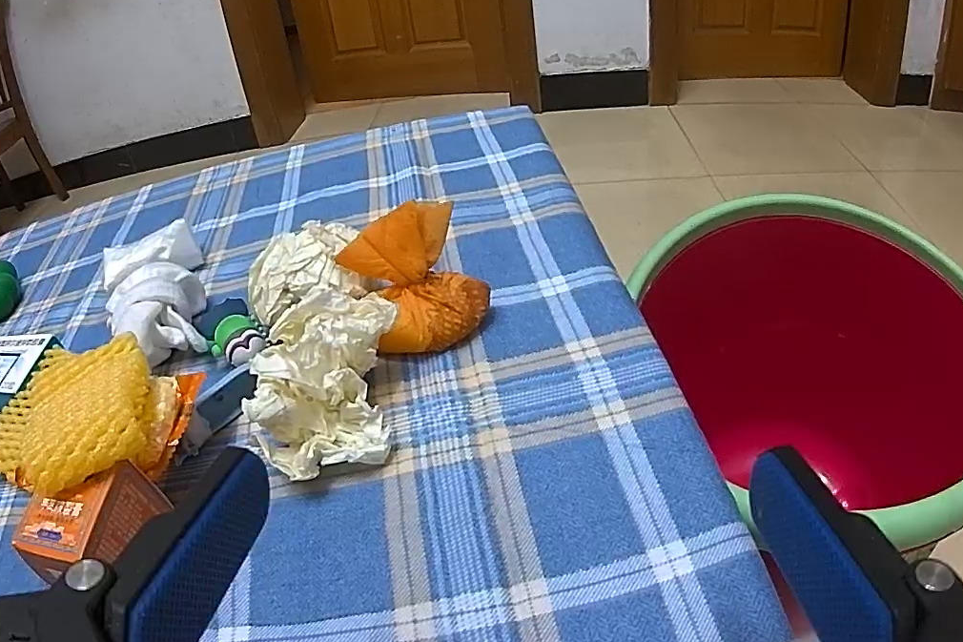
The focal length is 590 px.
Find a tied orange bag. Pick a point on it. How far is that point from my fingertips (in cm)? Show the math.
Where the fingertips would meet: at (511, 446), depth ≈ 12.9 cm
Tied orange bag: at (424, 290), depth ≈ 26.3 cm
Ahead = object depth - fingertip depth = 26.3 - 12.9 = 13.4 cm
Right of the fingertips ≈ -3.8 cm
Down from the fingertips ≈ -3.4 cm
Distance = √(ahead² + right² + down²) = √(13.4² + (-3.8)² + (-3.4)²) = 14.3 cm
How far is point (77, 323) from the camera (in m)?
0.314
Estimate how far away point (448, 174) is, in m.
0.401
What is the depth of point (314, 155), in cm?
45.5
